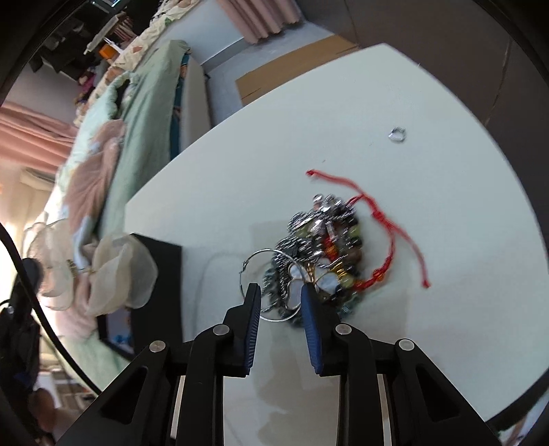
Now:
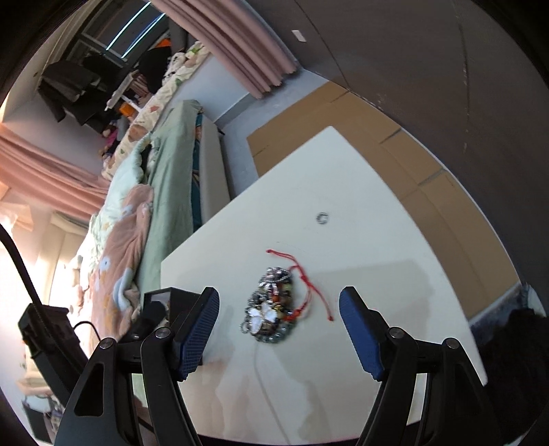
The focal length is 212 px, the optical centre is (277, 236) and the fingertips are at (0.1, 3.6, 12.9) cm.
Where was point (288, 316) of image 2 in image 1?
[359, 282]
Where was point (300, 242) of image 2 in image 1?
[363, 164]
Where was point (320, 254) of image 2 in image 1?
[402, 180]
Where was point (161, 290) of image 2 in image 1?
[122, 240]
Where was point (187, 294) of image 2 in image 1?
[161, 246]
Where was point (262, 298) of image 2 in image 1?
[306, 247]
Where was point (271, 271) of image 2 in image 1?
[322, 200]
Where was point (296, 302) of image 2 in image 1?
[368, 257]
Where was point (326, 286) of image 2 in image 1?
[416, 230]
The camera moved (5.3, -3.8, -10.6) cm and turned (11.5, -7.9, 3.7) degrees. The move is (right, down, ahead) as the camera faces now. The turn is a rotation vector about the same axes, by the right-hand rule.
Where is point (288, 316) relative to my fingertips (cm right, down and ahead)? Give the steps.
Match in image 1: (359, 282)
Lens distortion: small
Corrected for the turn = (359, 282) rotated by (-11.5, 7.9, -3.7) degrees = (407, 327)
Shift in x = 407 - 288 = 119 px
Pixels from centre = 407 - 277 = 130 px
Depth = (focal length * move right - pixels from centre * move ahead) / shift = (212 * 5.3 - 130 * (-10.6)) / 119 = (1123.6 - (-1378)) / 119 = 2501.6 / 119 = 21.0 cm
Right of the camera ≈ 1.1 cm
Down from the camera ≈ 8.4 cm
Offset = (right, down, depth) - fingertips = (1.1, 8.4, 21.0) - (0.1, 3.6, 12.9) = (1.0, 4.8, 8.1) cm
Is that point where the fingertips would close? no
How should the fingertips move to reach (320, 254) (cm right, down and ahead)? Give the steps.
Match in image 1: (402, 180)
Lens distortion: too large to triangulate
Depth ≈ 22.0 cm
Right of the camera = (x - centre x) * depth / focal length = (320 - 277) * 22.0 / 212 = 4.5 cm
Down from the camera = (y - centre y) * depth / focal length = (254 - 236) * 22.0 / 212 = 1.9 cm
Offset = (right, down, depth) - fingertips = (4.5, 1.9, 22.0) - (0.1, 3.6, 12.9) = (4.4, -1.7, 9.1) cm
Is that point where the fingertips would close? no
